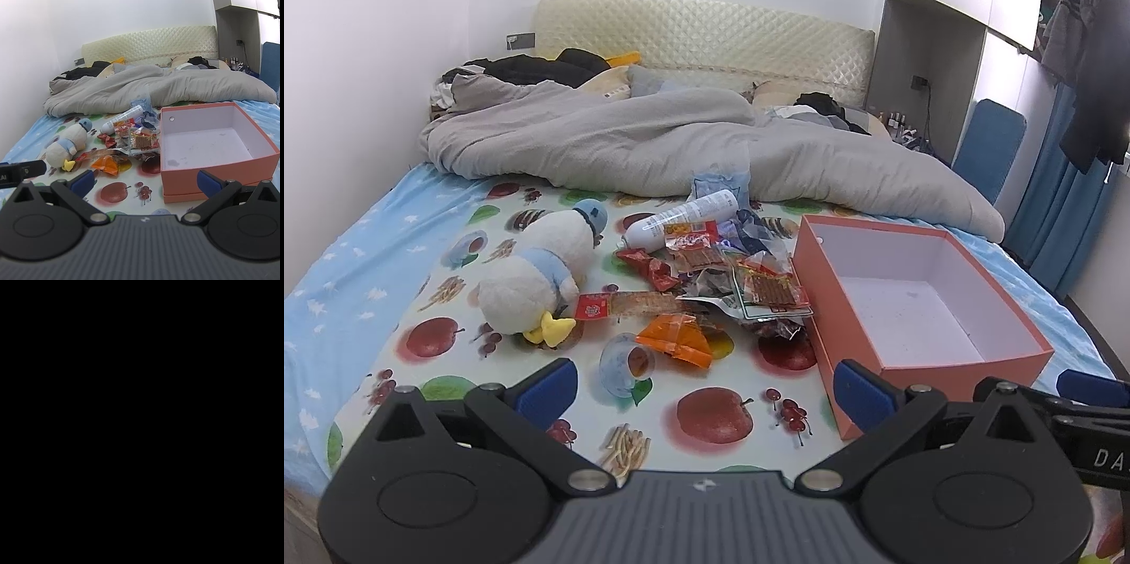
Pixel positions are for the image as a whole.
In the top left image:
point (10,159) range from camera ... 69.0 cm.
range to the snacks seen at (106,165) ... 51.3 cm.
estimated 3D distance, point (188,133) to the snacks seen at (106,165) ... 34.8 cm.
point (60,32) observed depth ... 179.7 cm.
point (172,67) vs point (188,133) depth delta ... 103.2 cm.
